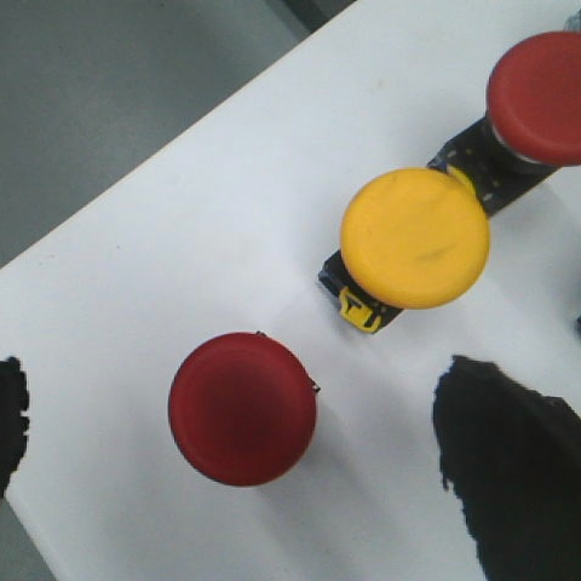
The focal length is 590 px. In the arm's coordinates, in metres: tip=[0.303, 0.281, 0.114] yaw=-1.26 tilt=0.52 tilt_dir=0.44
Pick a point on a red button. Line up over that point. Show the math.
Red button: at (242, 406)
Where the gripper would land: (238, 419)
Error right in the image ~ 0.001 m
Error up in the image ~ 0.003 m
Image right, in the arm's axes = (cos(yaw), sin(yaw)) = (cos(-1.26), sin(-1.26)) = (0.306, -0.952)
Image up, in the arm's axes = (-sin(yaw), cos(yaw)) = (0.952, 0.306)
Move = error right * image right + error up * image up = 0.001 * (0.306, -0.952) + 0.003 * (0.952, 0.306) = (0.003, 0.000) m
New position = tip + move = (0.303, 0.281) + (0.003, 0.000) = (0.306, 0.281) m
Length of the move = sqrt(0.003**2 + 0.000**2) = 0.003 m
Lined up already (within 0.02 m)? 0.003 < 0.02, so yes
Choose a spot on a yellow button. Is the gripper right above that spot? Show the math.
Yellow button: at (415, 226)
Where the gripper would land: (238, 419)
Error right in the image ~ 0.045 m
Error up in the image ~ 0.051 m
Image right, in the arm's axes = (cos(yaw), sin(yaw)) = (cos(-1.26), sin(-1.26)) = (0.306, -0.952)
Image up, in the arm's axes = (-sin(yaw), cos(yaw)) = (0.952, 0.306)
Move = error right * image right + error up * image up = 0.045 * (0.306, -0.952) + 0.051 * (0.952, 0.306) = (0.062, -0.027) m
New position = tip + move = (0.303, 0.281) + (0.062, -0.027) = (0.365, 0.254) m
Length of the move = sqrt(0.062**2 + (-0.027)**2) = 0.068 m
Lined up (within 0.02 m)? 0.068 >= 0.02, so no
